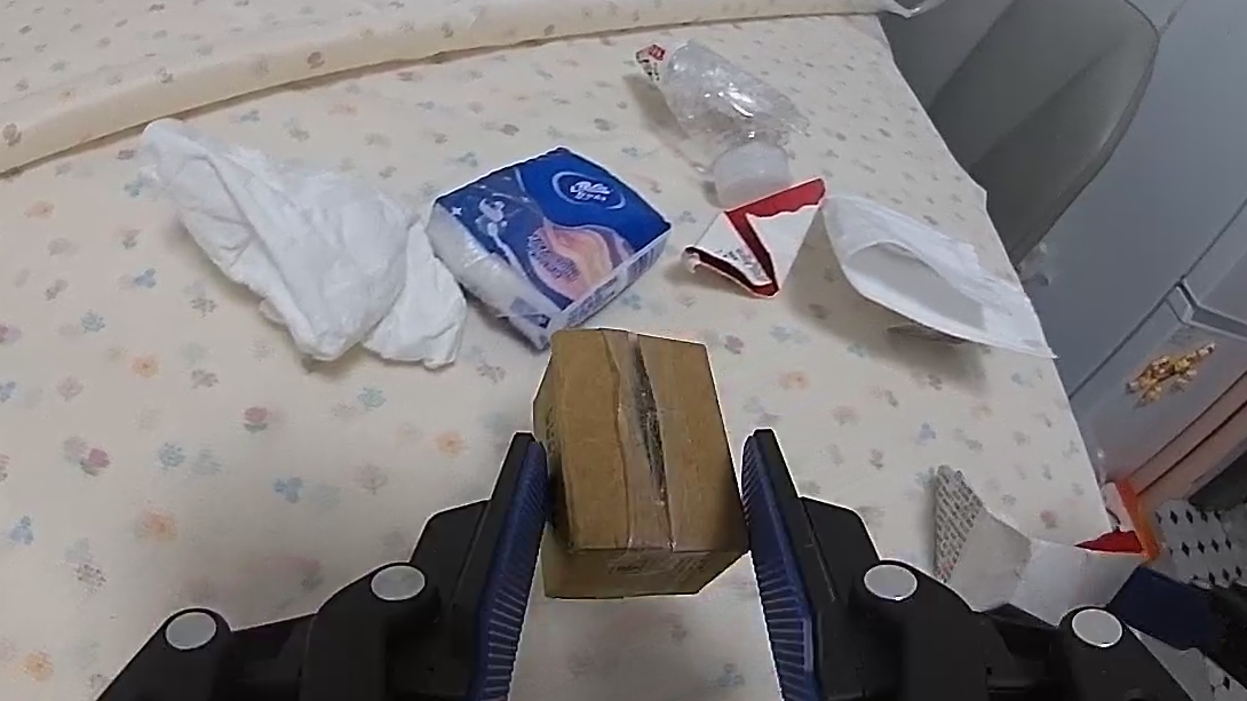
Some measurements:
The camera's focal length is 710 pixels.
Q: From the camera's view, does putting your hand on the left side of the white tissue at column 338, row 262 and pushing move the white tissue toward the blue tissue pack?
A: Yes
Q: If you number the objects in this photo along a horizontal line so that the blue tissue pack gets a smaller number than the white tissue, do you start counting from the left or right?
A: Right
